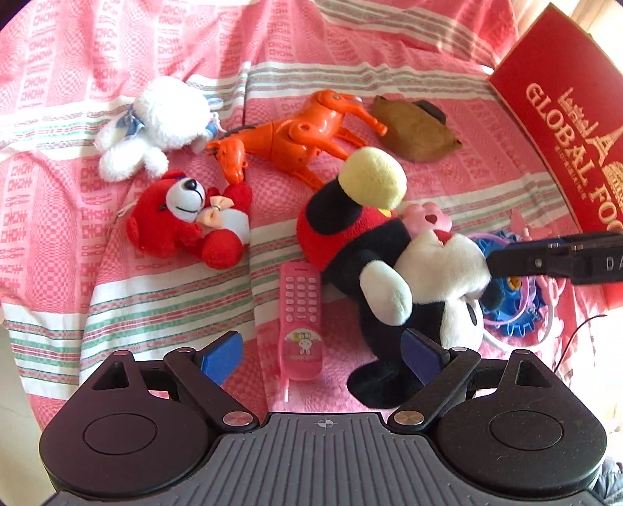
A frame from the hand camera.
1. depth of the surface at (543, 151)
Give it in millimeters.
371 millimeters
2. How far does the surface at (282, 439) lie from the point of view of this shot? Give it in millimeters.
52 millimeters
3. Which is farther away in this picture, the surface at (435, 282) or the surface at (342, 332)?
The surface at (342, 332)
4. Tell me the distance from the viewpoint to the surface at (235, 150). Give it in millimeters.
227 millimeters
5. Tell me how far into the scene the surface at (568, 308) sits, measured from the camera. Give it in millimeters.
281 millimeters
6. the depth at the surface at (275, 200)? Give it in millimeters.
262 millimeters
